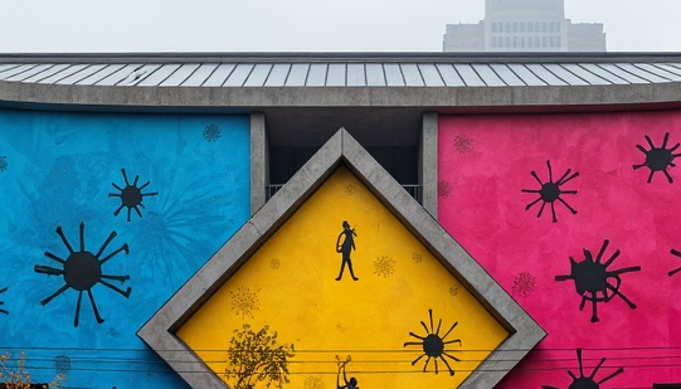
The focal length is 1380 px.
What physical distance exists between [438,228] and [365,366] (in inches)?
186

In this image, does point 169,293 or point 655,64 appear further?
point 655,64

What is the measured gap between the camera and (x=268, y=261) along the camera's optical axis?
138ft

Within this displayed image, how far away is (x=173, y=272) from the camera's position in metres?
42.2

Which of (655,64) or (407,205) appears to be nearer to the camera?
(407,205)

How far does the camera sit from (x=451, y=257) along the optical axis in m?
41.1

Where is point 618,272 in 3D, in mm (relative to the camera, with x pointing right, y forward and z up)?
(8590, 42397, -2415)

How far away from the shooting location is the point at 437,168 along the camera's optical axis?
141 feet

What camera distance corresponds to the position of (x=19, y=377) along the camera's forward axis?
131 feet

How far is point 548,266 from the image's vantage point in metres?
42.6

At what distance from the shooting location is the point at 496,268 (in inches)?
1676

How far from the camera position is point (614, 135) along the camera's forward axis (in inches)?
1698

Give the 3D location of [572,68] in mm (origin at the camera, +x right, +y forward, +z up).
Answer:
(8289, 49601, 4483)

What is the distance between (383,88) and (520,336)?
870 cm

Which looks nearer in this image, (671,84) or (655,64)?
(671,84)

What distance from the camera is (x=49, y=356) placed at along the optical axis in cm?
4177

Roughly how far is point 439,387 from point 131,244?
1039 centimetres

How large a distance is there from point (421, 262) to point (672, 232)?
7863 millimetres

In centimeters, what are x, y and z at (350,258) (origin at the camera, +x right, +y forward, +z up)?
(31, 4212, -197)

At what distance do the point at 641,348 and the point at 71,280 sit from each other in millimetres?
17647

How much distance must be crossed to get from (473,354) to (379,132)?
838 centimetres
